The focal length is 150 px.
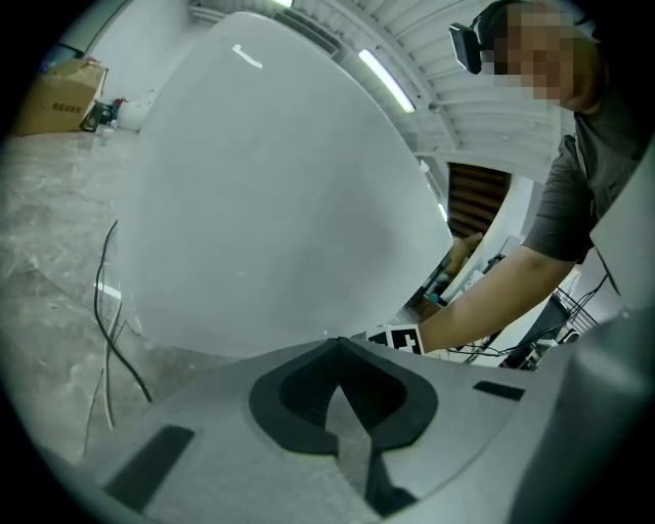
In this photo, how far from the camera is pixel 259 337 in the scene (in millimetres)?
284

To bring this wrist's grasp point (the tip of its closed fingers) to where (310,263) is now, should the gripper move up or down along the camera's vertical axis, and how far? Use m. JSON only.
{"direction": "up", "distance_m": 0.051}

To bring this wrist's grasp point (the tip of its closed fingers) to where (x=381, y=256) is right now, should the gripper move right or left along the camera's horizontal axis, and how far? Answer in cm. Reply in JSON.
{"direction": "right", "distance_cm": 9.0}

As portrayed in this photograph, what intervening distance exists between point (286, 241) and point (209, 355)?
31.3cm

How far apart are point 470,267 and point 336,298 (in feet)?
7.21

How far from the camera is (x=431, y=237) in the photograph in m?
0.33

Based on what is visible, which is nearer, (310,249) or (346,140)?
(346,140)

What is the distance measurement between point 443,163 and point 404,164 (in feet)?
11.71

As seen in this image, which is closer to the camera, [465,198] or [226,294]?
[226,294]

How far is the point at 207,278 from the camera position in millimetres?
184

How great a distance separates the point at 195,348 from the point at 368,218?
0.42 m

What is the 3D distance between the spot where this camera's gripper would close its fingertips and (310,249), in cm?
14.0

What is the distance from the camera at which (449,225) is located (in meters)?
3.17

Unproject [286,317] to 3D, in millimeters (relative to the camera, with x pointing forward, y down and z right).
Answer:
(281, 107, -85)

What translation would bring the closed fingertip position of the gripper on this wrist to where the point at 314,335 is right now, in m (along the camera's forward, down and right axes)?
(0.240, 0.123, -0.045)

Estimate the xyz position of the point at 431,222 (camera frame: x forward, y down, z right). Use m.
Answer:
(0.306, -0.089, 0.227)

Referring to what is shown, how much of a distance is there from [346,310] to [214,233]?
0.29m

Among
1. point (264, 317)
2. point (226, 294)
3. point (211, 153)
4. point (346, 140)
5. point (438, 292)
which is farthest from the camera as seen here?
point (438, 292)

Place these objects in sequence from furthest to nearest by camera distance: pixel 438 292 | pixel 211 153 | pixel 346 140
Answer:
pixel 438 292 → pixel 346 140 → pixel 211 153

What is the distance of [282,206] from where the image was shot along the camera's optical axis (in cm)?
17.7

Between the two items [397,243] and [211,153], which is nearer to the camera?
[211,153]

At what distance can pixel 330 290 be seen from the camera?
0.28 m

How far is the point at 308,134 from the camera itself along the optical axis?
0.467ft

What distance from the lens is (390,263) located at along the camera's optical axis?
315 millimetres

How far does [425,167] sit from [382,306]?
0.62m

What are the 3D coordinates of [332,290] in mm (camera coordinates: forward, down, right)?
(287, 53, 3)

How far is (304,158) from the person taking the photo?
0.16 m
